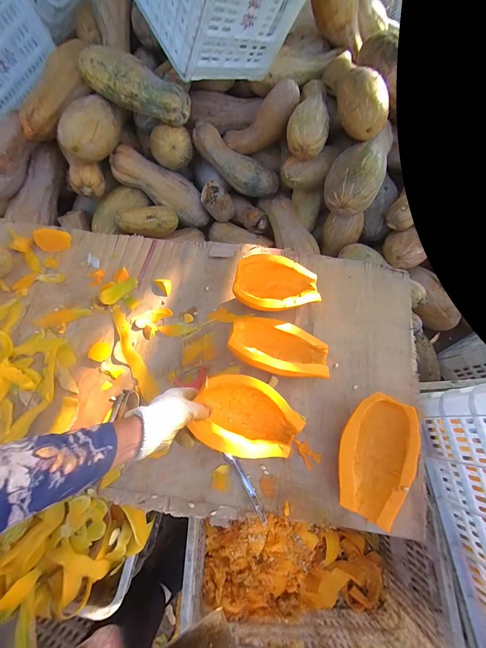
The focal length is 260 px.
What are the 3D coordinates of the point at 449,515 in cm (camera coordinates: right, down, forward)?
(42.3, 39.2, 53.0)

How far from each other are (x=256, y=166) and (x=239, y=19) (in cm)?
34.3

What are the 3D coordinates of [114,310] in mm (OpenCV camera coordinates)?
(-300, -32, 604)

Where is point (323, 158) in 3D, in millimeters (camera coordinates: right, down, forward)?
(242, -494, 772)

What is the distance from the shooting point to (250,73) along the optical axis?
0.73 meters

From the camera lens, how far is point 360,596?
2.252 feet

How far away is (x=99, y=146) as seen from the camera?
0.72 meters

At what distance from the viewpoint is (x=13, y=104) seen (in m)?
0.78

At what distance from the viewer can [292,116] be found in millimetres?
726

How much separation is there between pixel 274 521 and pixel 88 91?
1.24 m

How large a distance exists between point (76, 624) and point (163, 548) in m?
0.22

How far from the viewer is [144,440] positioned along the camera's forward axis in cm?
36.1

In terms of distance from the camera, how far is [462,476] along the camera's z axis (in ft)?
1.62

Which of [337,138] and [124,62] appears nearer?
[124,62]

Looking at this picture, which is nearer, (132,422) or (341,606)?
(132,422)

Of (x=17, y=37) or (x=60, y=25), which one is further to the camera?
(x=60, y=25)

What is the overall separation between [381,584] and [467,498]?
41.4 cm

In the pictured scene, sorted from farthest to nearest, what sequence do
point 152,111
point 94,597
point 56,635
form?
point 152,111 > point 56,635 > point 94,597

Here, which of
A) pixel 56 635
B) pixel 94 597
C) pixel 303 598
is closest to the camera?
pixel 94 597

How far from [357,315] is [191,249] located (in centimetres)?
44.0

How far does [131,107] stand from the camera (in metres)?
0.74

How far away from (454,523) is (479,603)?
0.12 meters

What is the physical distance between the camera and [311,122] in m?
0.68
